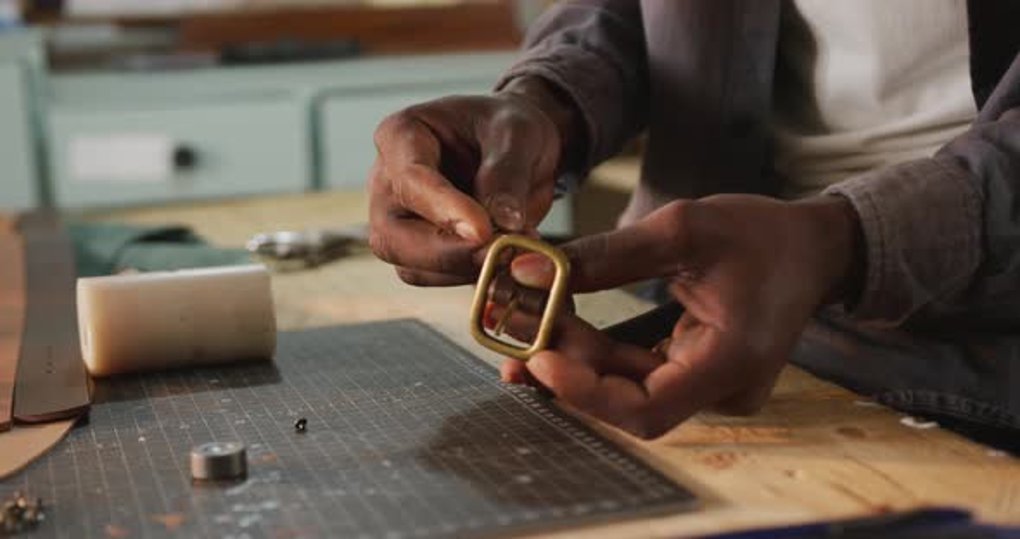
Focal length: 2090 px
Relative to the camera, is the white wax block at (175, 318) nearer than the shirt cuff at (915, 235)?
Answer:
no
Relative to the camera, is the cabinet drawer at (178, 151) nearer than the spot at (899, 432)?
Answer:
no
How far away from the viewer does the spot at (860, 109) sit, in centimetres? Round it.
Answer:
130 cm
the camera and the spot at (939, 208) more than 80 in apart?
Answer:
no
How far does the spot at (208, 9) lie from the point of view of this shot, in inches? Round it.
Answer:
114 in
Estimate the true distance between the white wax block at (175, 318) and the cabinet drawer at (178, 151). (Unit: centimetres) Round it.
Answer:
151 cm
